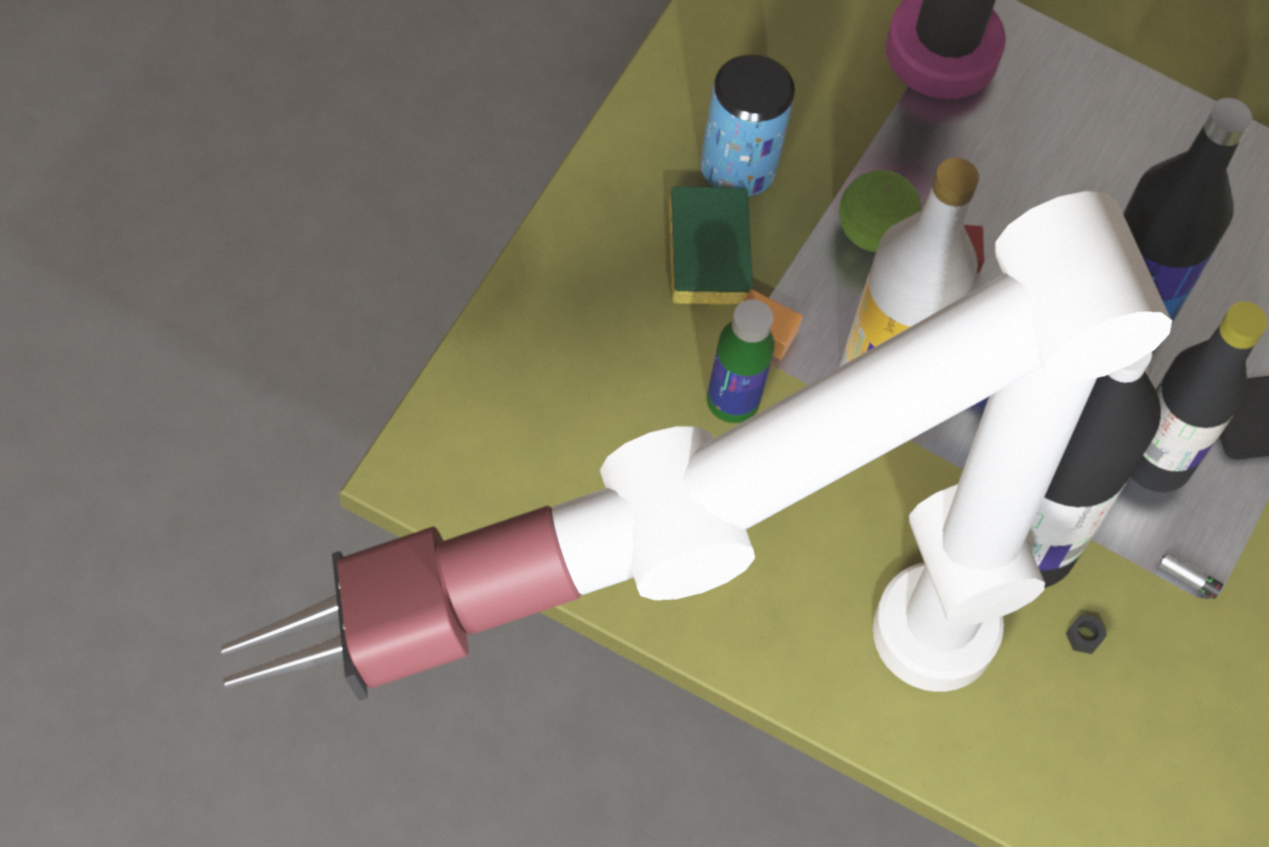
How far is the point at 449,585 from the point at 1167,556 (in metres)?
0.686

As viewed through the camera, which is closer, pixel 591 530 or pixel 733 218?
pixel 591 530

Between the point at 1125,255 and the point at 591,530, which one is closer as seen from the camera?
the point at 1125,255

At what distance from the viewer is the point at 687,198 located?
1882 mm

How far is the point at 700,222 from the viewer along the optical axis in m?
1.872

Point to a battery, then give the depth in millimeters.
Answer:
(1191, 574), 1773 millimeters

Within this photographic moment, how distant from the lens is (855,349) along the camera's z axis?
1781 millimetres

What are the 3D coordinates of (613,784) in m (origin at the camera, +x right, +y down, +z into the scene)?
(-0.025, 0.421, 2.627)

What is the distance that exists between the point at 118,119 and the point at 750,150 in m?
1.396

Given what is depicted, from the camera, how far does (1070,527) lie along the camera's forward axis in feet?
5.461

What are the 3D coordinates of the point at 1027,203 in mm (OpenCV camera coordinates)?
(338, -189, 1936)

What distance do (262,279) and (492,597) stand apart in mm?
1630

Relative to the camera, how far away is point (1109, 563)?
1.787m

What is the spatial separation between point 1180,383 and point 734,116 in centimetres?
41.3

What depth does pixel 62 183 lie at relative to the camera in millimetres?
2940

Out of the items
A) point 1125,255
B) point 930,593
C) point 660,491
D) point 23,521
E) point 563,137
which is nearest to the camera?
point 1125,255

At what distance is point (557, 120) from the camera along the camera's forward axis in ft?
9.979

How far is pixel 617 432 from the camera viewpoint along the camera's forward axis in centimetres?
180.8
